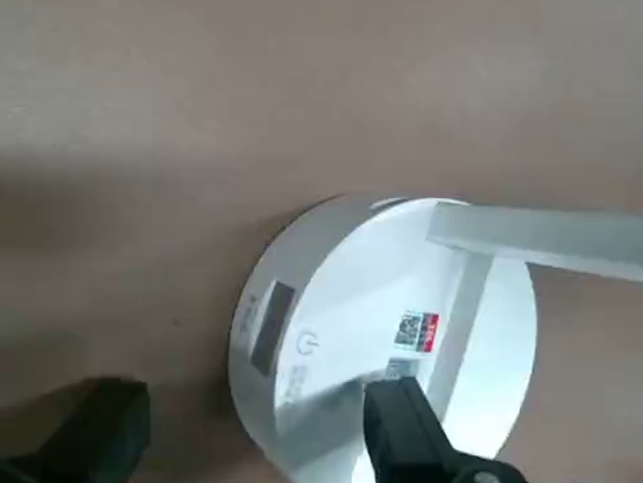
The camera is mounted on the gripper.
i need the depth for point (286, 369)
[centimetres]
approx. 15 cm
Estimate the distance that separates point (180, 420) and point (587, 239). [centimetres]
approx. 14 cm
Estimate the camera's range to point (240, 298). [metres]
approx. 0.18 m
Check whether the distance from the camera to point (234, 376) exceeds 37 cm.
no
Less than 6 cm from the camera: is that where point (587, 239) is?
no
